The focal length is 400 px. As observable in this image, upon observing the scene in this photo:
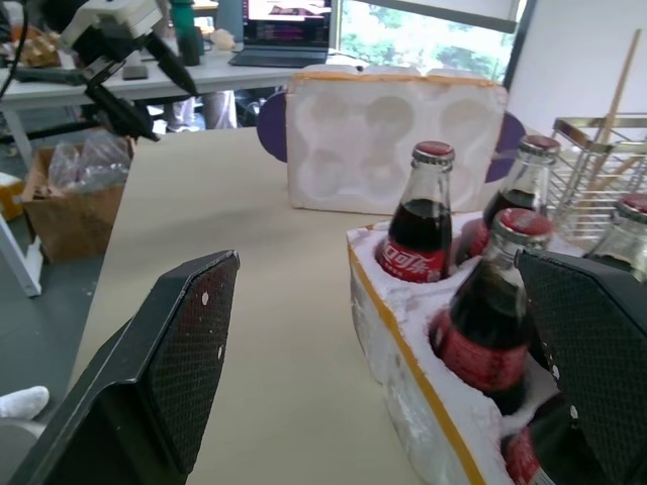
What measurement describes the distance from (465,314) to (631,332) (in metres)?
0.164

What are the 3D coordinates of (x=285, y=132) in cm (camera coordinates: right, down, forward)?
(-4.4, -14.4, 52.6)

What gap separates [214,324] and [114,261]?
0.444 meters

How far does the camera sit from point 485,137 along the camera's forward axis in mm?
466

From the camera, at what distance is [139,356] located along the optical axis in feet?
0.197

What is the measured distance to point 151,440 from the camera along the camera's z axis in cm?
6.2

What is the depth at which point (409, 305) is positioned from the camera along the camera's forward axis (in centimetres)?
26.0

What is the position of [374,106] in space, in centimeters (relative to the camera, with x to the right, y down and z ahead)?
(6.6, -15.8, 46.7)

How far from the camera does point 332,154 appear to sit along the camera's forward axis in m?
0.503

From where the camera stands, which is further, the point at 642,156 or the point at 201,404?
the point at 642,156

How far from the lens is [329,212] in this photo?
0.559 meters

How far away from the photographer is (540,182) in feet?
0.958

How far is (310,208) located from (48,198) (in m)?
1.386

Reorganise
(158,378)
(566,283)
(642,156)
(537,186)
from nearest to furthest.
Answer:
(158,378) < (566,283) < (537,186) < (642,156)

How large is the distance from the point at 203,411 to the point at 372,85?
0.430 meters

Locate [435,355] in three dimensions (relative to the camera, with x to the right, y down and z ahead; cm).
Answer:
(7.2, 7.0, 24.4)

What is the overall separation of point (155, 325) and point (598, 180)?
0.512 meters

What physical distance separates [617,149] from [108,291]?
584mm

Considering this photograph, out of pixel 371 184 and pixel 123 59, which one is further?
pixel 371 184

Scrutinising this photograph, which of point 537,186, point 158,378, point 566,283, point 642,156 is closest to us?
point 158,378

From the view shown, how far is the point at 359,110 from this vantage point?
1.541ft

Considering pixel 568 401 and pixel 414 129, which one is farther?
pixel 414 129

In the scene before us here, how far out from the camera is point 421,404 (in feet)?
0.753
